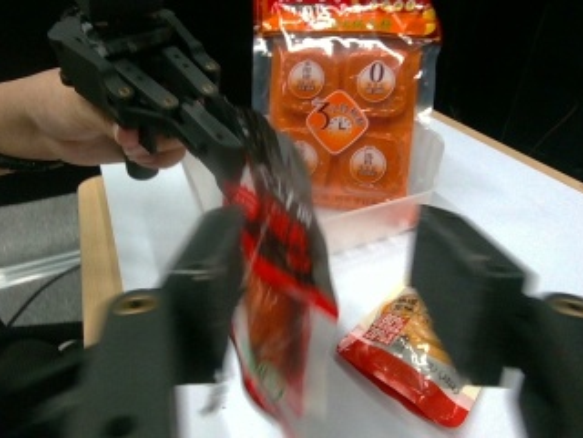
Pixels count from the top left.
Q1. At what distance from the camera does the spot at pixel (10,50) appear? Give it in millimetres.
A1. 1028 millimetres

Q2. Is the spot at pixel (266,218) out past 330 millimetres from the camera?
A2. no

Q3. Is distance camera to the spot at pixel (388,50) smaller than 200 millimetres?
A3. no

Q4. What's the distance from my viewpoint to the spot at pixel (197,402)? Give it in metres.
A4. 0.266 metres

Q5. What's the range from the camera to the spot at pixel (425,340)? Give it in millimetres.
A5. 278 millimetres

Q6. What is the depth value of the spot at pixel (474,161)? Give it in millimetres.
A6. 523 millimetres

